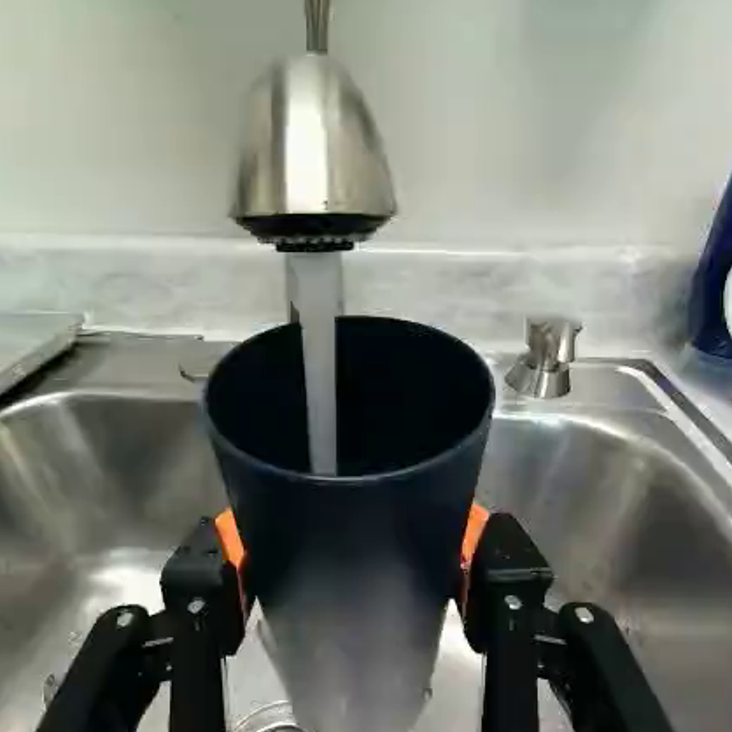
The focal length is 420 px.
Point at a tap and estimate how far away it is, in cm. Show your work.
Position in the image: (538, 375)
Edge pixels: (535, 397), (549, 317)
Size in pixels = √((549 - 535)² + (397 - 317)²) = 81 px
True size ≈ 6.4 cm
Depth = focal length × true size / size in pixels = 420 × 6.4 / 81 = 33.2 cm
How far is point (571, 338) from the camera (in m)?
0.33
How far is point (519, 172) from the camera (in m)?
0.37
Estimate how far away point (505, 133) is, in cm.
35.4
